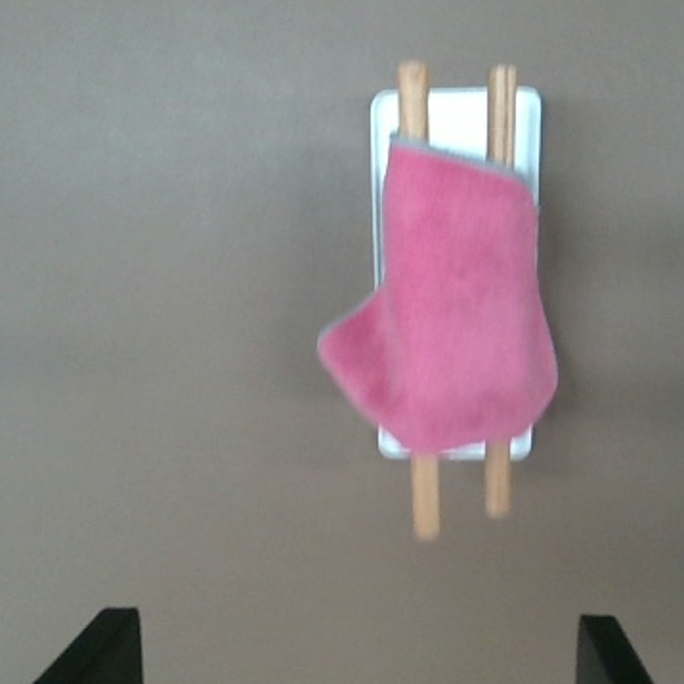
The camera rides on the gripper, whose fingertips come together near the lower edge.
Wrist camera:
finger alignment to the folded magenta-red terry cloth @ (449, 302) ... Right 31 mm, then up 81 mm.
forward reach from the fingertips to the folded magenta-red terry cloth @ (449, 302) ... 218 mm.
